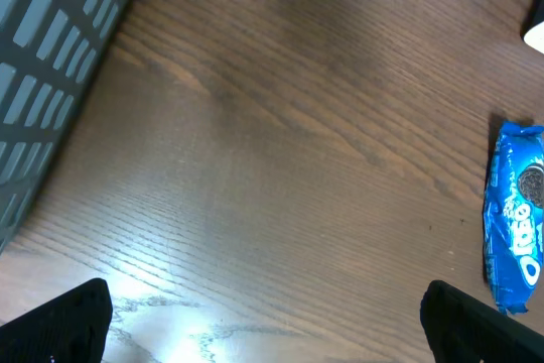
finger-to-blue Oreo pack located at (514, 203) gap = 34.7 cm
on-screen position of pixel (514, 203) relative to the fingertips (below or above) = above
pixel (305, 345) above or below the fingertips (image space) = below
